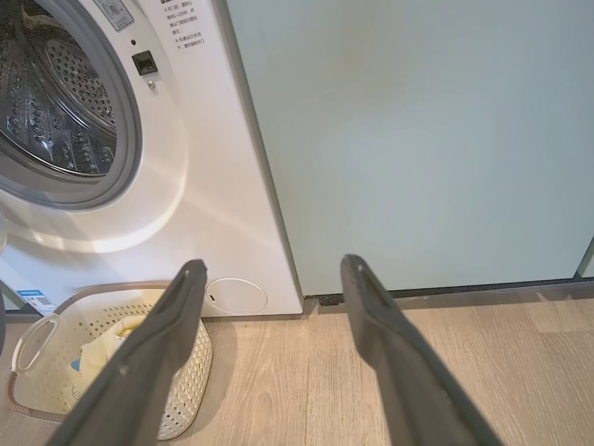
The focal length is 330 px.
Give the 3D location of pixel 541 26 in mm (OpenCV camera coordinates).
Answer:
(216, -174, 293)

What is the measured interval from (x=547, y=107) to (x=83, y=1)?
0.476 metres

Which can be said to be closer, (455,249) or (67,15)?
(67,15)

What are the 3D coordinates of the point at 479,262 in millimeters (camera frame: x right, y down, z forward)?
(263, 58, 486)

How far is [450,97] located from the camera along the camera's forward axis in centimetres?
33.6

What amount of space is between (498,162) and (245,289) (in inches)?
15.85

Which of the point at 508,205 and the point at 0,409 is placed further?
the point at 0,409

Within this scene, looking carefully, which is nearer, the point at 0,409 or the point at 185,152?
the point at 185,152

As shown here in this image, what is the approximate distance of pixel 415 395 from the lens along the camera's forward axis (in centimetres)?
6.3

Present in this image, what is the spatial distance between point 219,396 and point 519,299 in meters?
0.531

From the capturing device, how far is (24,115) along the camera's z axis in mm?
492

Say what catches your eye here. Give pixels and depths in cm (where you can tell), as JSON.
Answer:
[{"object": "clothes", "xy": [101, 354]}, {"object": "basket", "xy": [188, 381], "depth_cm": 46.4}]

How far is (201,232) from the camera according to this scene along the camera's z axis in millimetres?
472

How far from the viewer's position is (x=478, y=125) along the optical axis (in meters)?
0.354

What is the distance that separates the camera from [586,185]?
395mm

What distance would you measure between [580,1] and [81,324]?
0.794m

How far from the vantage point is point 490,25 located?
29.4 cm

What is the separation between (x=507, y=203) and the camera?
1.365ft
